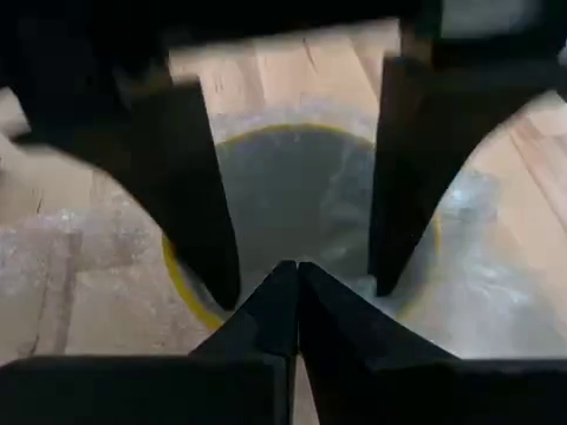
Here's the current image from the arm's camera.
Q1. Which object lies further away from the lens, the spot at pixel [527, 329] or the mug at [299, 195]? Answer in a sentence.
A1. Seen from the camera, of the spot at pixel [527, 329] and the mug at [299, 195] the further one is the spot at pixel [527, 329].

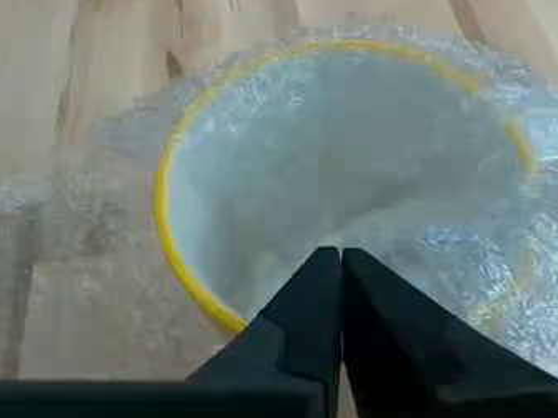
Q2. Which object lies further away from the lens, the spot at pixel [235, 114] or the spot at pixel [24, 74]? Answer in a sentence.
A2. Seen from the camera, of the spot at pixel [235, 114] and the spot at pixel [24, 74] the further one is the spot at pixel [24, 74].

